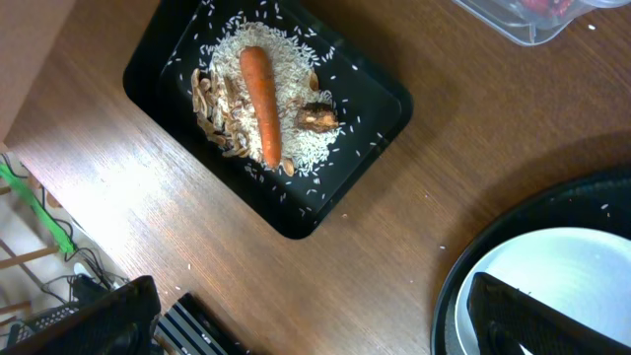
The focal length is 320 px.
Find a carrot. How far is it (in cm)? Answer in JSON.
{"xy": [254, 63], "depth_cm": 31.8}
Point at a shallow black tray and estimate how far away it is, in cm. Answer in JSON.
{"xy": [168, 57], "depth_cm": 37.2}
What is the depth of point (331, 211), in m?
0.345
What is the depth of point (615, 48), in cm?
27.1
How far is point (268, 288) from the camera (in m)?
0.394
